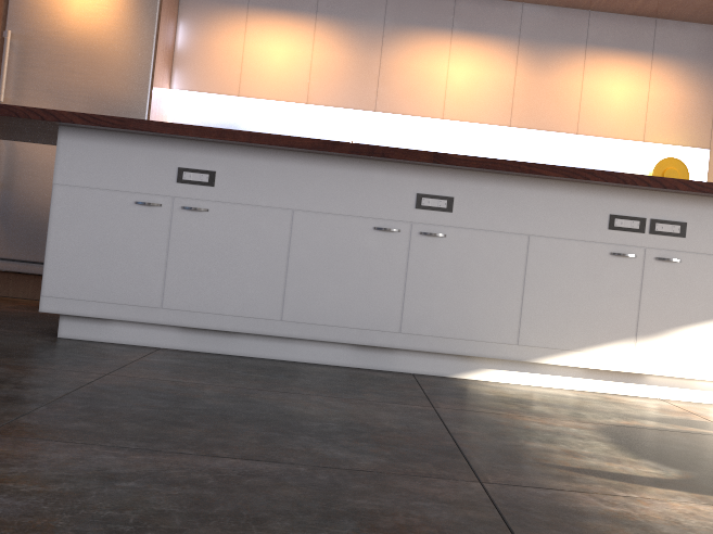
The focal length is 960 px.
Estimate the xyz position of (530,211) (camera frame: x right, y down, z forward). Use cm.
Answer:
(76, -24, 418)

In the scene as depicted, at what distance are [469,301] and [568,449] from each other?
1.54 m

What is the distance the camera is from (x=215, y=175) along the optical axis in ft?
13.6

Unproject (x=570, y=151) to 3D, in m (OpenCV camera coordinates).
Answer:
(1.59, -0.86, 7.08)

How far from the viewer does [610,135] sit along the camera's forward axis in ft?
22.5

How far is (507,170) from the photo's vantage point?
405cm

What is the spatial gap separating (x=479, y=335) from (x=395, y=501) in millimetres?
2335

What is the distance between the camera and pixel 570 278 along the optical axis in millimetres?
4181

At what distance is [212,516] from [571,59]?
580 cm

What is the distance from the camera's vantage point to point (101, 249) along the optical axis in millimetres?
4151

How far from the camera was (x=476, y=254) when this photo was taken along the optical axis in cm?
417

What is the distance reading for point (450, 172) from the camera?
417 cm

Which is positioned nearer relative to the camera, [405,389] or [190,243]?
[405,389]

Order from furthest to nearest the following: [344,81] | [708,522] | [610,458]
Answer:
[344,81]
[610,458]
[708,522]

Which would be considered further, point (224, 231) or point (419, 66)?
point (419, 66)

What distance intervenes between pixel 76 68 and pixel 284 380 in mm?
3468

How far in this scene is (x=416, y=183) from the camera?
13.7 feet

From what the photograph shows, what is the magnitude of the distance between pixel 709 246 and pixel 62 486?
3238 millimetres

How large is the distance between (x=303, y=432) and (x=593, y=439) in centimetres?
95

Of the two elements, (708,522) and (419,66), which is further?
(419,66)

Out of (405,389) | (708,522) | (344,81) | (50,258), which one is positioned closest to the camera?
(708,522)

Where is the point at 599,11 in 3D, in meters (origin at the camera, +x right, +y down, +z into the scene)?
(1.74, -1.83, 6.84)

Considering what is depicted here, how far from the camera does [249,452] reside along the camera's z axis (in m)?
2.23
